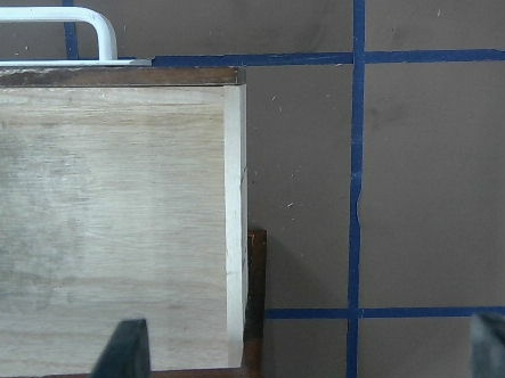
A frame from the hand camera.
<question>Robot, is the white bar handle under 800 mm from your finger tips?
a: No
b: Yes</question>
<answer>b: Yes</answer>
